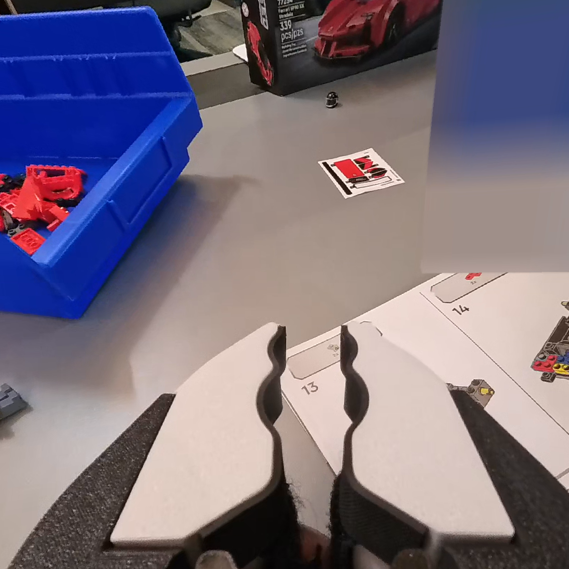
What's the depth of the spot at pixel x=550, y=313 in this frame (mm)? 199 mm
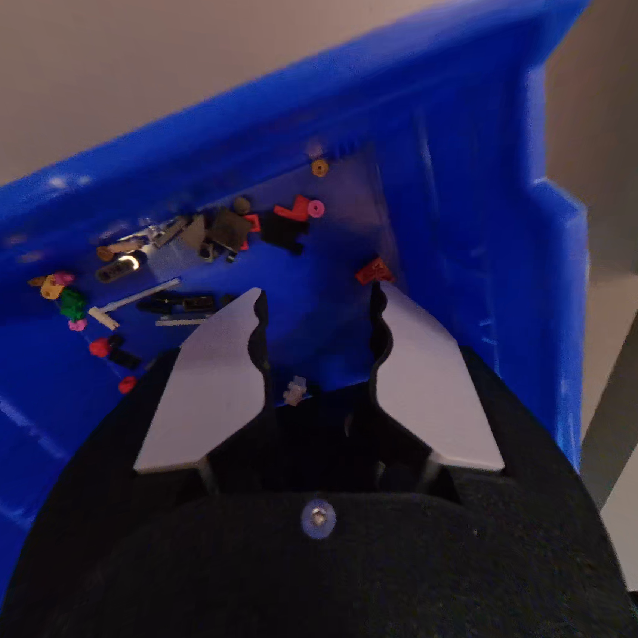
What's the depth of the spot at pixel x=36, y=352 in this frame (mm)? 151 mm
